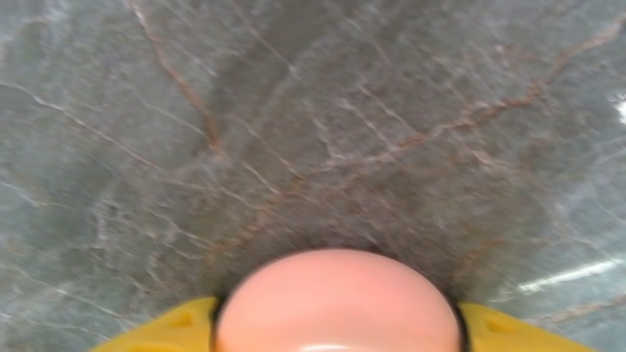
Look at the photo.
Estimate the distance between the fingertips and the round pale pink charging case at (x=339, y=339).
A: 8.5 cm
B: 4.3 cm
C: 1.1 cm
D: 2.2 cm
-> D
